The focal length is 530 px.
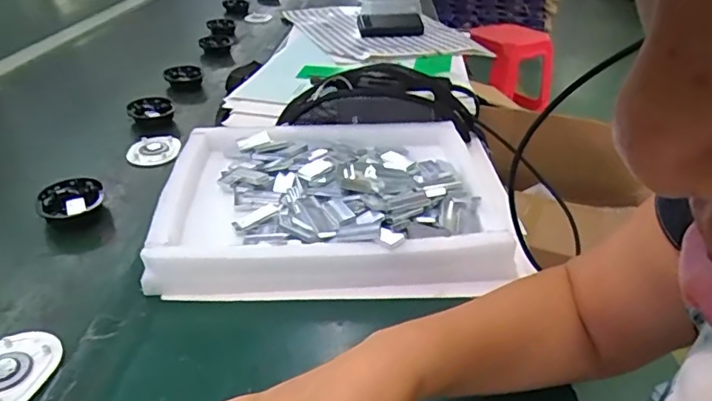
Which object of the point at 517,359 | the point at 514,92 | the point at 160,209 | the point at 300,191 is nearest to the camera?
the point at 517,359

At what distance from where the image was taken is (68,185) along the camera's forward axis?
2.090ft

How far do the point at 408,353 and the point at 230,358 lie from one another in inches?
7.44

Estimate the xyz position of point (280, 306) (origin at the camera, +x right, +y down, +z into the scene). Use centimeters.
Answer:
(-7.1, 10.0, 49.3)

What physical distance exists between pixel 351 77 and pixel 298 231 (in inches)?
14.01

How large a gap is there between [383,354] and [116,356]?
9.50 inches

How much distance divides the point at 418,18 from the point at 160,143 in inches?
30.22

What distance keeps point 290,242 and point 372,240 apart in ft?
0.26

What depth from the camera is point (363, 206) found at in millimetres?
568

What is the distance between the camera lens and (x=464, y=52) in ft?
3.65

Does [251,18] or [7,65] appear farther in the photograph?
[251,18]

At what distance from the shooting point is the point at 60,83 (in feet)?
3.80

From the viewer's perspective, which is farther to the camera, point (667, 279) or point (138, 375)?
point (138, 375)

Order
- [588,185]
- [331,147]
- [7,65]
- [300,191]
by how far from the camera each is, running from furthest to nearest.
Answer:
[588,185] → [7,65] → [331,147] → [300,191]

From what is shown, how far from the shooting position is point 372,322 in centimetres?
47.6

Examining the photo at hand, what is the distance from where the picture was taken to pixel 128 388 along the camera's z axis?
1.337ft

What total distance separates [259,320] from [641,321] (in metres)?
0.31

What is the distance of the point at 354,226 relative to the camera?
52.5cm

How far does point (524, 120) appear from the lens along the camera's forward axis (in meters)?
1.57

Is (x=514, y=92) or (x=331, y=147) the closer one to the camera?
(x=331, y=147)

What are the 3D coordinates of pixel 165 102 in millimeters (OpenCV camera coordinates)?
(-314, -161, 865)

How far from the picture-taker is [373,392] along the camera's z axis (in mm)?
301

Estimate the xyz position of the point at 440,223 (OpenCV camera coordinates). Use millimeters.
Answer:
(86, 24, 541)
